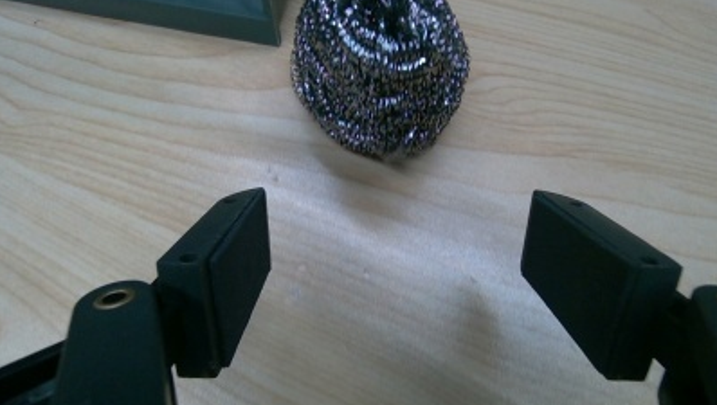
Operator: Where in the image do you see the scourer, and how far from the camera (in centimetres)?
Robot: 381,65, 10.7 cm
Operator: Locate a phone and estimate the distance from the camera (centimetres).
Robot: Can't see any phone
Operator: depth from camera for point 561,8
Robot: 17.9 cm
